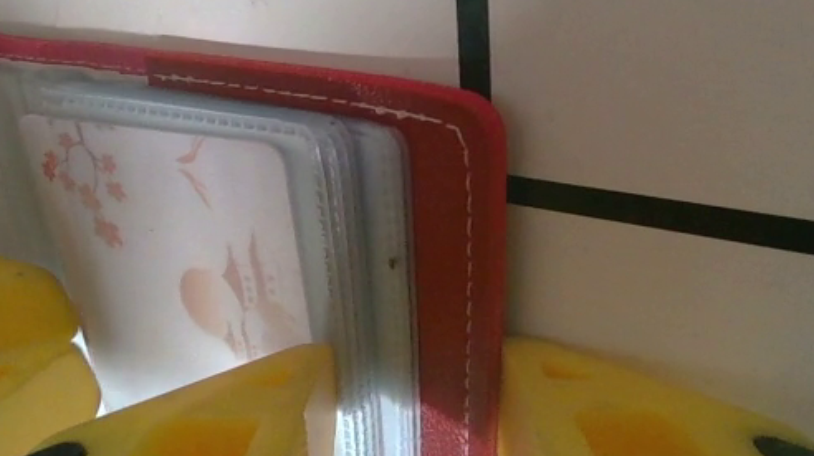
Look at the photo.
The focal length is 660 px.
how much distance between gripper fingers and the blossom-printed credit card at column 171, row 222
approximately 43 millimeters
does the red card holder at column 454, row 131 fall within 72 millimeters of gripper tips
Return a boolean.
true
